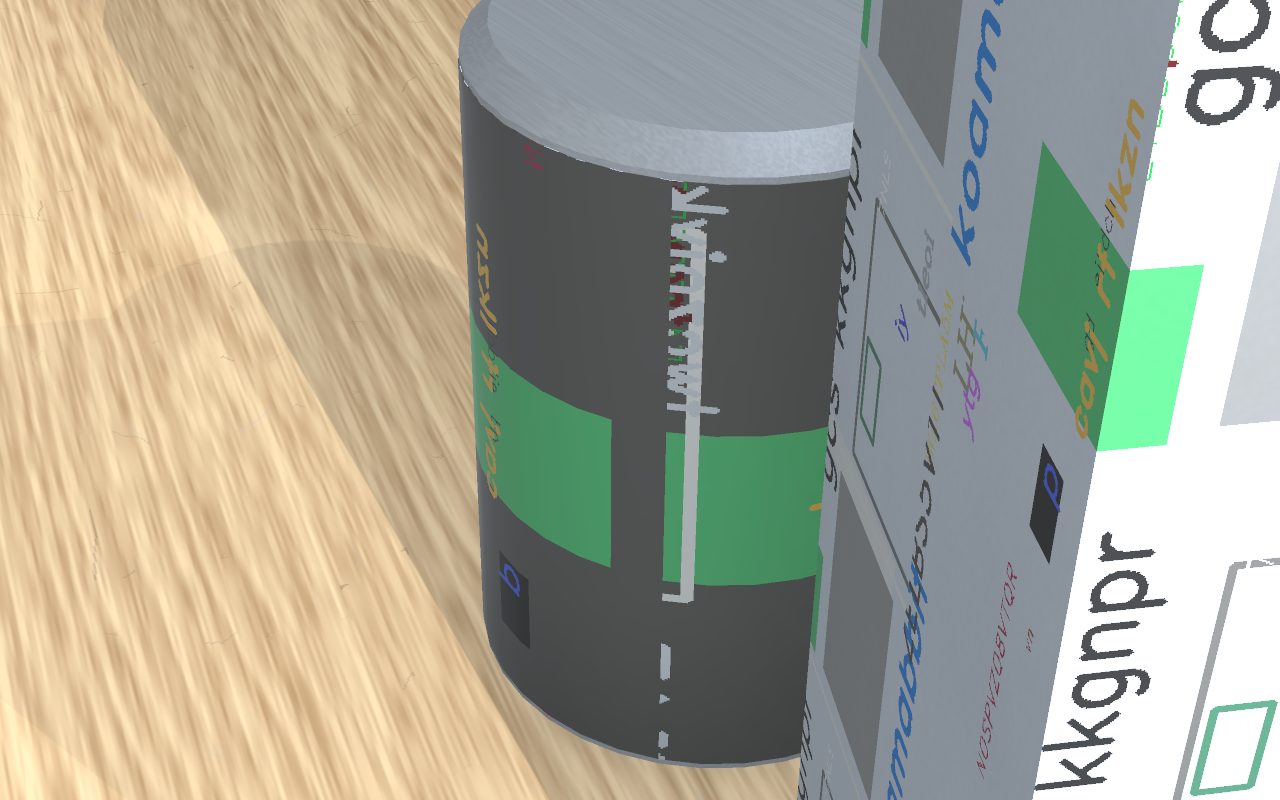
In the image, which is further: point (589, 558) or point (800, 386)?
point (589, 558)

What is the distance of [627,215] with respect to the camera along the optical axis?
0.249 m

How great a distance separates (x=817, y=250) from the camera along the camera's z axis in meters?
0.250

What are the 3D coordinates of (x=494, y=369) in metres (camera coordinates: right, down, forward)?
(-0.020, -0.004, 0.282)

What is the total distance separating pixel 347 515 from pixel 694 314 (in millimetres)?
122

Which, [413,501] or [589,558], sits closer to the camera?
[589,558]

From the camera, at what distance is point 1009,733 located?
0.170 meters

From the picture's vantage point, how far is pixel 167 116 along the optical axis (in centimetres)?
47.5

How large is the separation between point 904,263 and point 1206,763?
0.175 feet

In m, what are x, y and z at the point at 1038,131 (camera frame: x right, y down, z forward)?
(0.030, -0.020, 0.150)

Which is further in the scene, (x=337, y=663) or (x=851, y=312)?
(x=337, y=663)

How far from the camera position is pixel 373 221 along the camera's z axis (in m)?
0.437

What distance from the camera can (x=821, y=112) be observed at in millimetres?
248

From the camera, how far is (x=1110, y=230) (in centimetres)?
13.8

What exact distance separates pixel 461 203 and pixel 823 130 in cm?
20.9

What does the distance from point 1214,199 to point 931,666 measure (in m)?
0.072

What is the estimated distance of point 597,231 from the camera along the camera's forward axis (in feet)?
0.827
